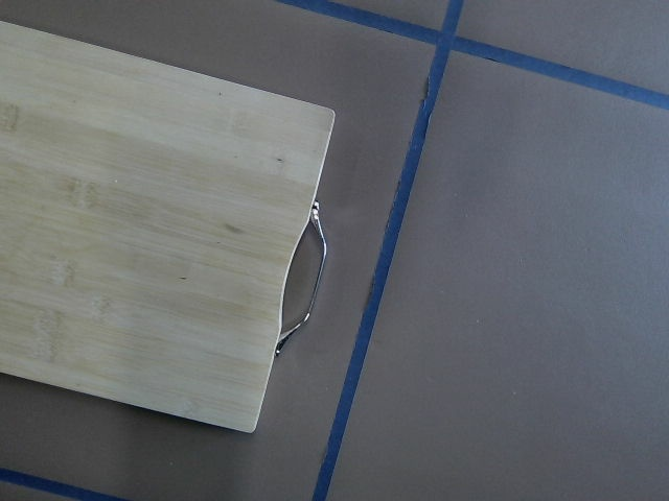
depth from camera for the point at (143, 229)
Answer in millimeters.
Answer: Close to 338 mm.
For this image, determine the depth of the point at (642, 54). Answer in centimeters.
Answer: It's 35.5 cm away.
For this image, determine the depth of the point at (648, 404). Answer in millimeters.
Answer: Somewhere near 371 mm.
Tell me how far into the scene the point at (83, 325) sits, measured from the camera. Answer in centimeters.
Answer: Maybe 34.0 cm.
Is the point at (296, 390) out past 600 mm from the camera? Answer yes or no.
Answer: no
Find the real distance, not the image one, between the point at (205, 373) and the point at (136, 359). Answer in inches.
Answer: Close to 1.9 in.
